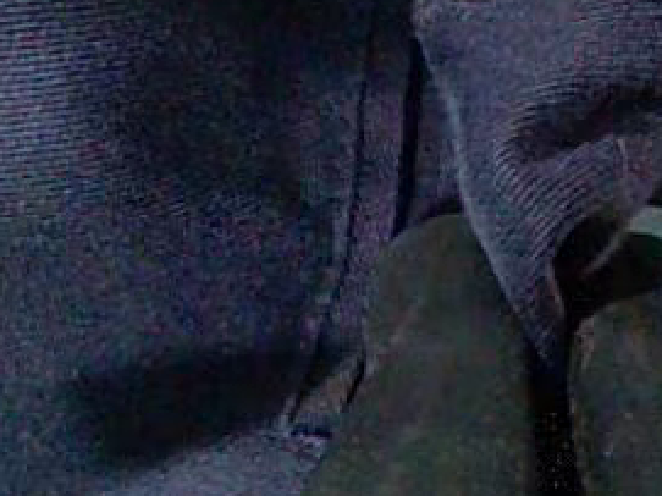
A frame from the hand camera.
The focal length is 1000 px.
### Can you see whether pixel (643, 472) or pixel (291, 30) is farther from the camera?
pixel (291, 30)

### i need the depth for pixel (585, 72)
Give it in cm.
7.1 cm

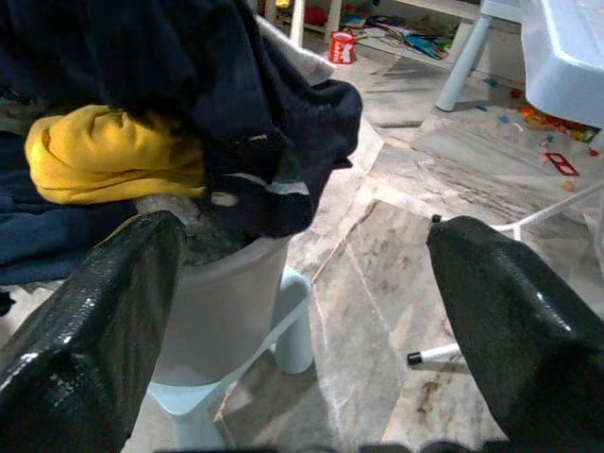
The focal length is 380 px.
### Can you see whether pixel (299, 414) or pixel (18, 205) is farther from the camera?
pixel (299, 414)

### i need the depth for pixel (274, 407)
Give it in cm.
78.4 cm

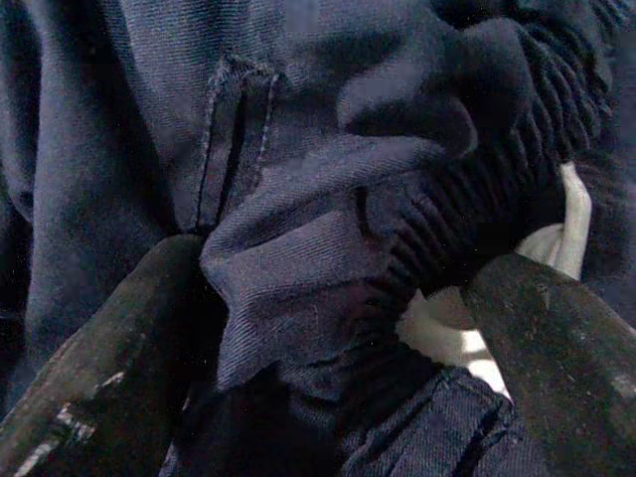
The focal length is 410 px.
### Can you see whether pixel (134, 346) or pixel (304, 439) is farther from the camera?
pixel (304, 439)

### i need the depth for pixel (450, 459)
Give it in cm.
8.1 cm

